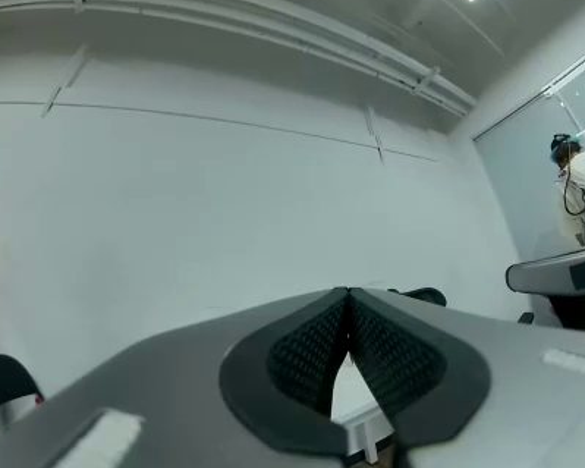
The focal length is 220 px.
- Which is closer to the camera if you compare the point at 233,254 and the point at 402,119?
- The point at 233,254
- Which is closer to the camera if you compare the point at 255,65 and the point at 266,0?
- The point at 266,0
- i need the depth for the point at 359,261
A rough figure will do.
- 136 centimeters
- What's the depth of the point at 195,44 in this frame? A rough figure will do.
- 130 centimeters
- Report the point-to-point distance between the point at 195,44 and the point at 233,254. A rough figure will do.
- 159 centimeters
